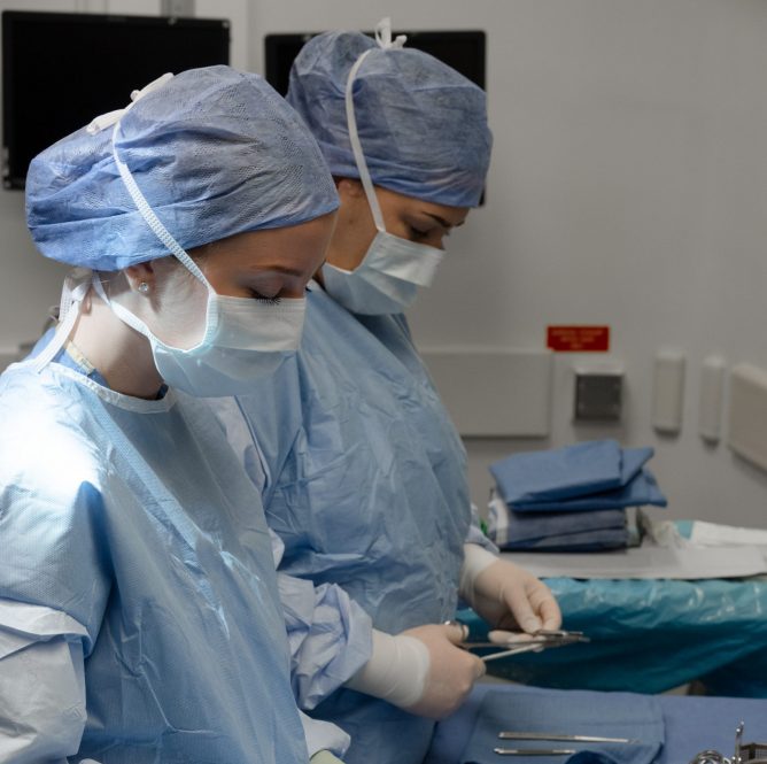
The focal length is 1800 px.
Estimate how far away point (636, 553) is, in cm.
265.3
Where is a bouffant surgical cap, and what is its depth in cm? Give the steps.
Location: (178, 172)
Edge pixels: (26, 209), (311, 138)
Span in the image = √((311 - 26)² + (209 - 138)²) = 294 px
Real span ≈ 26.8 cm
Distance from the camera = focal length × real span / span in the image = 1800 × 26.8 / 294 = 164.1 cm
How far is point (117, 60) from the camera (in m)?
2.972
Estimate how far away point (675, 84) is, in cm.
328.2
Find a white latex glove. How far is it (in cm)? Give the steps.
Location: (420, 670)
Edge pixels: (347, 681), (483, 665)
Span in the image = √((483 - 347)² + (681 - 665)²) = 137 px
Real span ≈ 15.2 cm
Distance from the camera = focal length × real span / span in the image = 1800 × 15.2 / 137 = 199.7 cm
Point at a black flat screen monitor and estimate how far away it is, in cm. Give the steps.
Location: (427, 41)
Edge pixels: (266, 58), (482, 48)
Span in the image = √((482 - 266)² + (58 - 48)²) = 216 px
Real span ≈ 36.4 cm
Distance from the camera = focal length × real span / span in the image = 1800 × 36.4 / 216 = 303.3 cm
